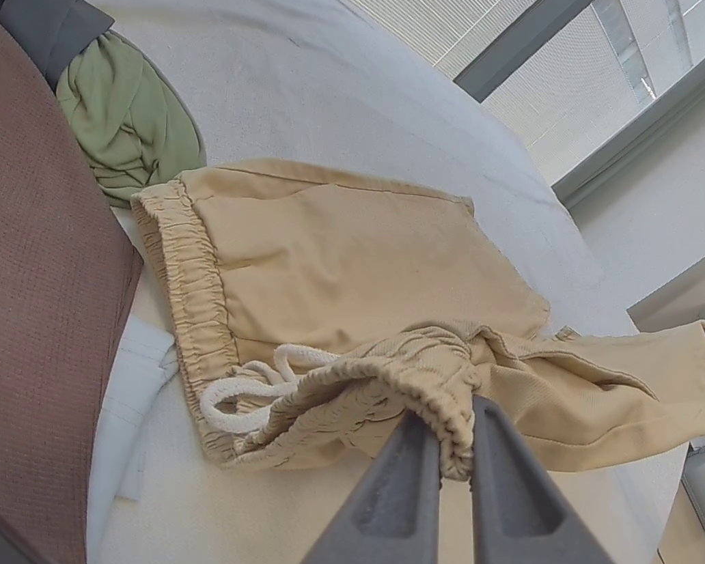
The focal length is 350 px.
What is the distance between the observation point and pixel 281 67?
406mm

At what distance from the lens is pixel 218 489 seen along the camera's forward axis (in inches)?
6.75

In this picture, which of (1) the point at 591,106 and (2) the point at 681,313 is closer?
(1) the point at 591,106

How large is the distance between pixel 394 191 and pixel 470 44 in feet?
3.97

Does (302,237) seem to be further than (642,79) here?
No

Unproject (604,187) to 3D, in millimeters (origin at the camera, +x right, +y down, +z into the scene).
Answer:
(1498, -536, 1704)

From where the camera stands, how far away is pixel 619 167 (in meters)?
1.59

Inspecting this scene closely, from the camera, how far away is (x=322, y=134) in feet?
1.27

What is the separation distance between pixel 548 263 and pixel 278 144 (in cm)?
59.4

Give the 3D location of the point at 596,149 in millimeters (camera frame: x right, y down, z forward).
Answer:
(1406, -754, 1628)

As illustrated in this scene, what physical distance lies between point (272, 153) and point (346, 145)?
0.12 m

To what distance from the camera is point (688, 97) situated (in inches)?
46.10

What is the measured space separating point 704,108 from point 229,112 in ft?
7.71

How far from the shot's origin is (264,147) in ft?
1.03

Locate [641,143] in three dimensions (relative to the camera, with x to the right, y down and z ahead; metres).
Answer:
(1.622, -0.755, 1.460)

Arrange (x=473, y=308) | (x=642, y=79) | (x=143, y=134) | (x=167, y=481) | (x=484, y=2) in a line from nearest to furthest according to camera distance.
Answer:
1. (x=167, y=481)
2. (x=143, y=134)
3. (x=473, y=308)
4. (x=484, y=2)
5. (x=642, y=79)

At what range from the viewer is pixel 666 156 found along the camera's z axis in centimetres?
138.8

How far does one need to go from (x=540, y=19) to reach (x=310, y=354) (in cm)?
150.9

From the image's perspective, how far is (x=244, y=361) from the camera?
0.20m

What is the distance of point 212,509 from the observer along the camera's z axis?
0.538 feet

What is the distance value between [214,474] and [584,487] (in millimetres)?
386

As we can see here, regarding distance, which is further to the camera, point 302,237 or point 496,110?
point 496,110

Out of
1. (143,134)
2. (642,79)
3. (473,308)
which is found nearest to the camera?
(143,134)
